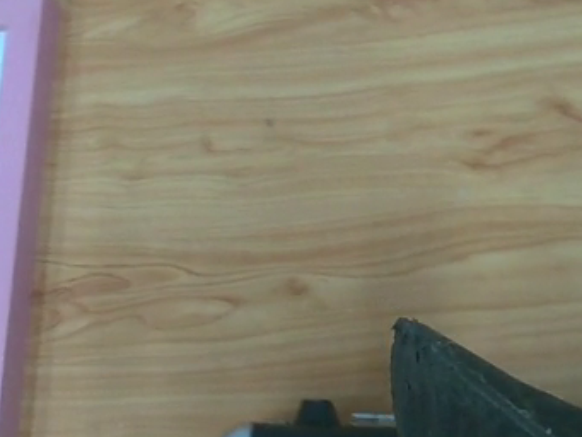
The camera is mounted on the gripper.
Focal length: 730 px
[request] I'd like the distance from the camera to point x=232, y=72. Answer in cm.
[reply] 37 centimeters.
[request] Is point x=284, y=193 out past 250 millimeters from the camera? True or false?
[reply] True.
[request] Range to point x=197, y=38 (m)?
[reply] 0.38 meters.
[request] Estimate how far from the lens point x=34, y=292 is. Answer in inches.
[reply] 14 inches.
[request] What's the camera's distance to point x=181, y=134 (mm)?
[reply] 362 millimeters.
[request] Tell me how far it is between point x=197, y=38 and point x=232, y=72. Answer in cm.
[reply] 3 centimeters.
